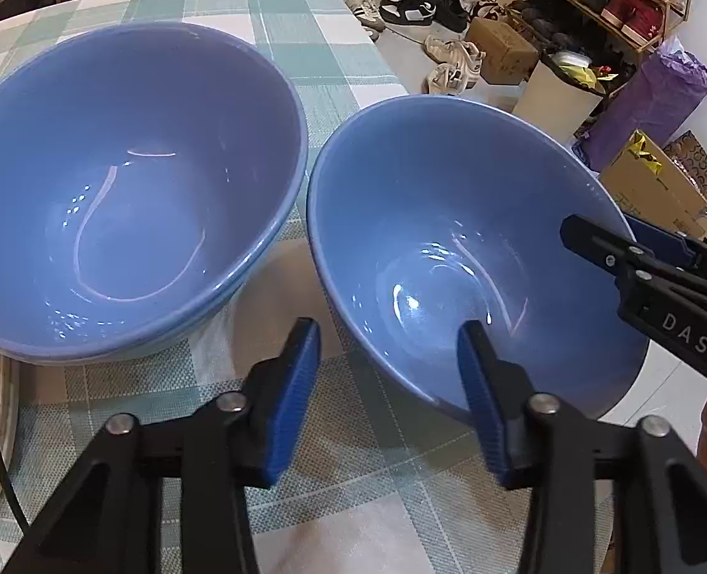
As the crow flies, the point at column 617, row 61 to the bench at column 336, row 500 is 168.9 centimeters.
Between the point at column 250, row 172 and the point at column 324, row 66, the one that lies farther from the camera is the point at column 324, row 66.
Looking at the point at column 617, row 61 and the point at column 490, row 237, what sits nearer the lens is the point at column 490, row 237.
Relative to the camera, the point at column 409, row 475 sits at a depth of 18.0 centimeters.
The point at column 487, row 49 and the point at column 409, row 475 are 155.1 centimeters apart.
